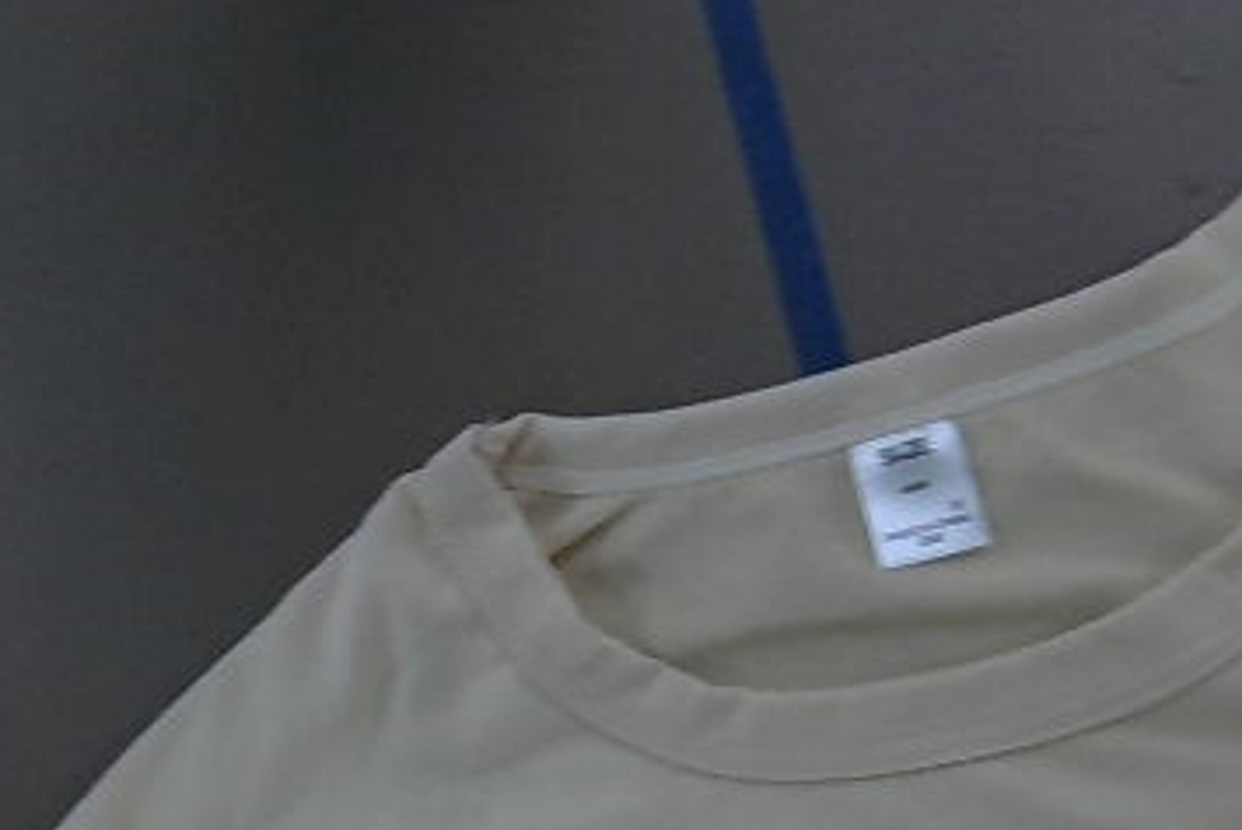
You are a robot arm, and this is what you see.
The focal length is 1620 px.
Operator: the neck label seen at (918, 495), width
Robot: 0.022 metres
